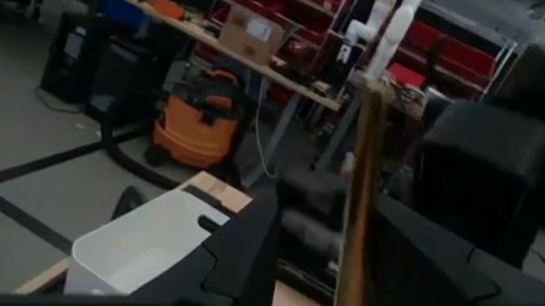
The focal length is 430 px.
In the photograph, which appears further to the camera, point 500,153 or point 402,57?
point 402,57

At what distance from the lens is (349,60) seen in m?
2.52

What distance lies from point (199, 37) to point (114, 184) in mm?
1031

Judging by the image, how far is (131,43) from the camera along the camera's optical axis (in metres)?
2.76

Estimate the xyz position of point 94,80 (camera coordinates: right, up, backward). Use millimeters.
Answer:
(-1119, 461, -2727)

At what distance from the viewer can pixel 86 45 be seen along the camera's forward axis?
2687mm

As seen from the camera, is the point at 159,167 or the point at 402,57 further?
the point at 402,57

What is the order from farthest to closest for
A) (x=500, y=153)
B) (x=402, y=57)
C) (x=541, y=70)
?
(x=402, y=57) → (x=541, y=70) → (x=500, y=153)

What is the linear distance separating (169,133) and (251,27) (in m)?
0.81

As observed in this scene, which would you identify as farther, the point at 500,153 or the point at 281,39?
the point at 281,39

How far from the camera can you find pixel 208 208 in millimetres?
548

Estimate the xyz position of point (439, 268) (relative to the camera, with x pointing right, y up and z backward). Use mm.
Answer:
(26, -18, -66)

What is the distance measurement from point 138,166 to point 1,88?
1020 mm

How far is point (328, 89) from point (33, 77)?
6.532 feet

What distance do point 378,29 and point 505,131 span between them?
232.5 centimetres

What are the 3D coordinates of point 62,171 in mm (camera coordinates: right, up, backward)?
(-1028, -90, -2141)

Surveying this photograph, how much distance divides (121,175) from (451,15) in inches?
140.09

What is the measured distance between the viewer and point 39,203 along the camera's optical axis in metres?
1.86

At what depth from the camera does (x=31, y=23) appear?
389.0 cm

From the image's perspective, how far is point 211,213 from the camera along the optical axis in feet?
1.80

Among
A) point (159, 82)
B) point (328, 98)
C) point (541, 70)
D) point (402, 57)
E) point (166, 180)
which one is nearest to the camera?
point (541, 70)

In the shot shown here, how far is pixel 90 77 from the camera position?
278.7cm

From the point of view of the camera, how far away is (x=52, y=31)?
3.99 metres
